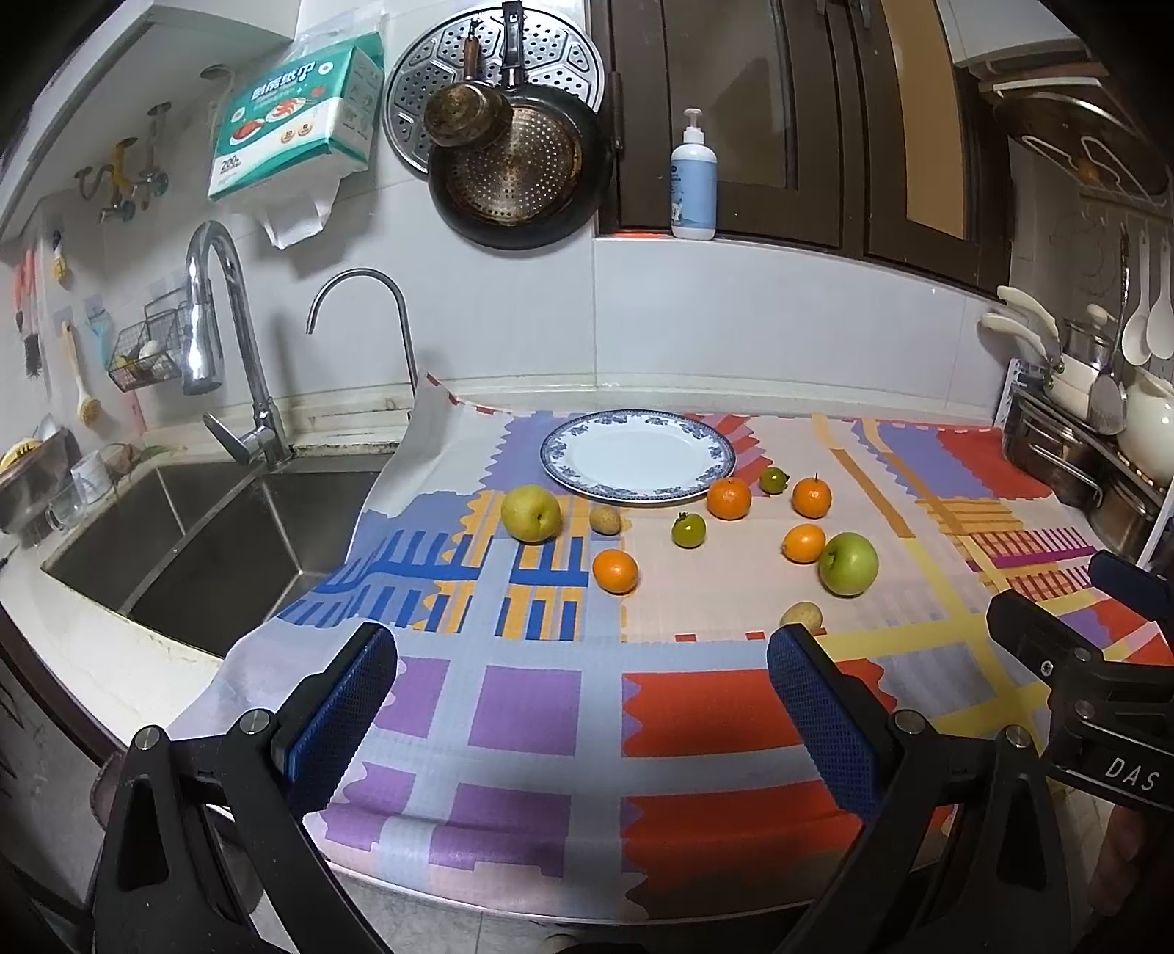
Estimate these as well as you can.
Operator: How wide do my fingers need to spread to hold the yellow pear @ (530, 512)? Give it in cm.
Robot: 4.9 cm.
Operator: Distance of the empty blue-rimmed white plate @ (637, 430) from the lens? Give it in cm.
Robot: 55.8 cm.
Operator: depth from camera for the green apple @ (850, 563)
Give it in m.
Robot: 0.286 m.
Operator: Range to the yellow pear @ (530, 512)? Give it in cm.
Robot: 35.9 cm.
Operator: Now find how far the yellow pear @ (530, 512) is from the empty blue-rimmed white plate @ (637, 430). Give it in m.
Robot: 0.247 m.
